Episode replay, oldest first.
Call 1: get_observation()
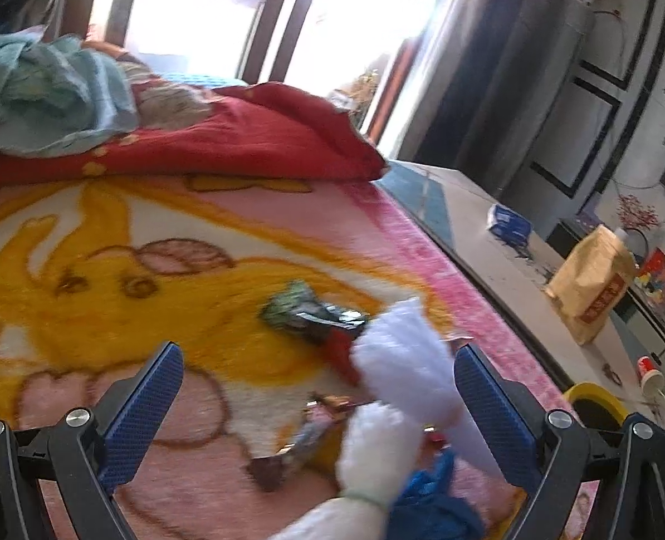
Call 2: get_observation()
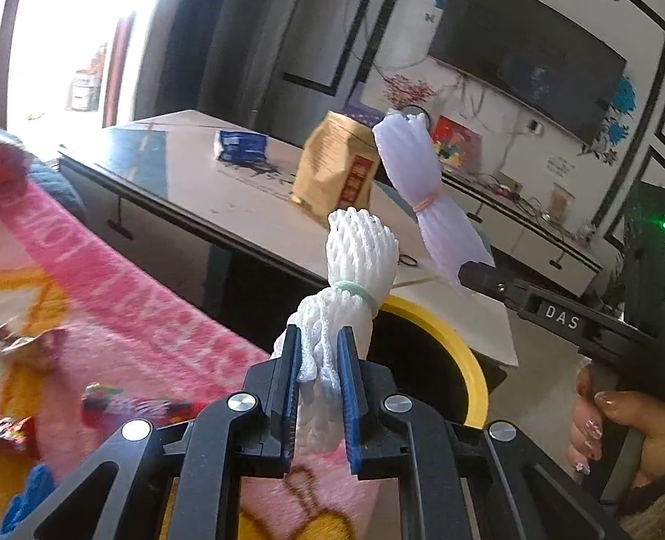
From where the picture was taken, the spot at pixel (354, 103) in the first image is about 2.68 m away.
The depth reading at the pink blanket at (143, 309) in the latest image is 0.27 m.
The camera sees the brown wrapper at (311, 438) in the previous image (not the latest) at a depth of 0.18 m.
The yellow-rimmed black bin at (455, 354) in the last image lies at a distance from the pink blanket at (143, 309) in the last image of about 0.41 m.
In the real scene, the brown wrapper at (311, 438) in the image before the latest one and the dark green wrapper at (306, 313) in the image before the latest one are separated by 0.10 m, point to point.
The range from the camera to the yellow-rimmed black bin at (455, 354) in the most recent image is 0.47 m.
